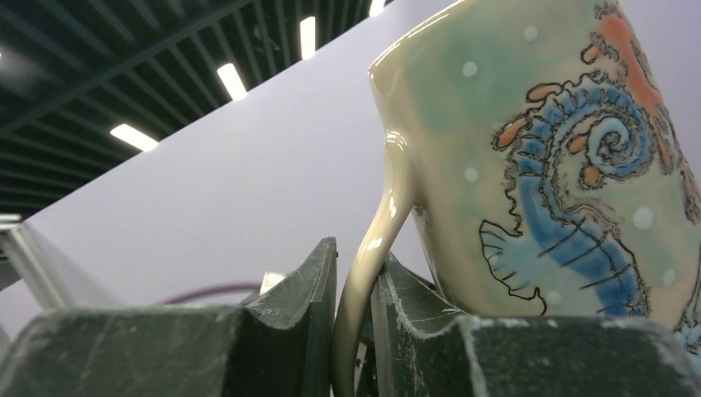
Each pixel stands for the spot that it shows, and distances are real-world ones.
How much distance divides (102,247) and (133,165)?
0.541 ft

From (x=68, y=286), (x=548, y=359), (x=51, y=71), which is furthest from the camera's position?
(x=51, y=71)

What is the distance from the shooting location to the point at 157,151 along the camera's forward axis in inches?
27.27

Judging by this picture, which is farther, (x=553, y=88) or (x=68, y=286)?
(x=68, y=286)

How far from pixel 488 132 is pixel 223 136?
27.31 inches

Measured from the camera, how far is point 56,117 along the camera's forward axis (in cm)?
217.2

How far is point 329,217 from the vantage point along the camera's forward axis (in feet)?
2.311

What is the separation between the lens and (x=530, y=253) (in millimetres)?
89

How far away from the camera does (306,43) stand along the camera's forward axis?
291.1 cm

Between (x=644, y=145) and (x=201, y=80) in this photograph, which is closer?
(x=644, y=145)

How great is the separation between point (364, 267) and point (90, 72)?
2.666m

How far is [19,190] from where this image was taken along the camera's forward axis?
2489mm

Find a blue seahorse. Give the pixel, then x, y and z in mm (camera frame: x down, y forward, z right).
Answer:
(570, 216), at (3, 87, 52)

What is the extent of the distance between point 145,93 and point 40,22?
714mm

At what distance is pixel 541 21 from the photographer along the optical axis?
85 mm

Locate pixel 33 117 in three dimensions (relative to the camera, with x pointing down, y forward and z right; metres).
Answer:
(-0.497, 2.058, -1.879)

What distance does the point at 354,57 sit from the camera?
2.445 ft

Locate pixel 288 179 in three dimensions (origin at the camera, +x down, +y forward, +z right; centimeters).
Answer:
(-4.7, 70.7, -13.6)
